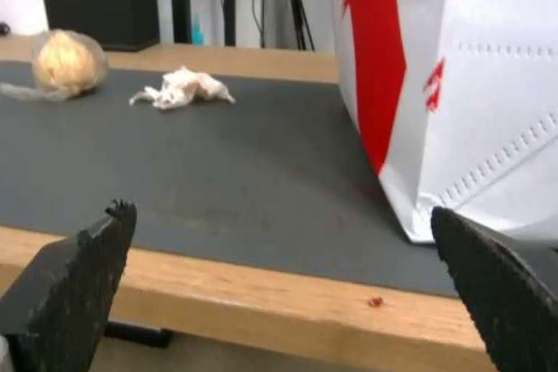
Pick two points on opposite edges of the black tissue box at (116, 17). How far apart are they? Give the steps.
Real size ≈ 22.9 cm
Edges: (47, 16), (158, 18)
Size in the image = sqrt((158 - 47)^2 + (18 - 16)^2) = 111 px
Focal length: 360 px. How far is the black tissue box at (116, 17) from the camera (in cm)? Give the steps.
Distance = focal length * real size / size in the image = 360 * 22.9 / 111 = 74.3 cm
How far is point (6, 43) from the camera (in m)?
0.801
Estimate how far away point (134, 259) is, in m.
0.240
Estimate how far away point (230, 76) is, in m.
0.593
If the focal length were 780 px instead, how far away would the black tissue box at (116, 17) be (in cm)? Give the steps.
Distance = focal length * real size / size in the image = 780 * 22.9 / 111 = 160.9 cm
